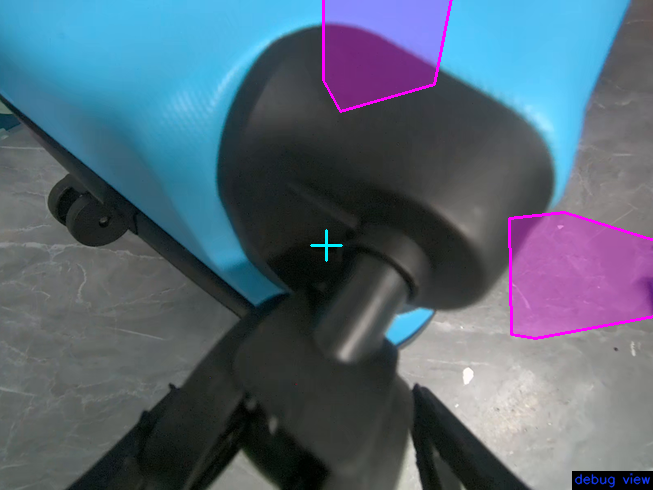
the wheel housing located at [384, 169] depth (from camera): 6 centimetres
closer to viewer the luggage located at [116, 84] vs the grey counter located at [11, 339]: the luggage
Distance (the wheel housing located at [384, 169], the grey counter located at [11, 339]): 38 centimetres
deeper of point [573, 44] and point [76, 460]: point [76, 460]
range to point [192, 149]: 7 centimetres
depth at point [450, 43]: 6 centimetres
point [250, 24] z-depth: 6 centimetres
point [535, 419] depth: 24 centimetres
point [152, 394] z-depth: 23 centimetres
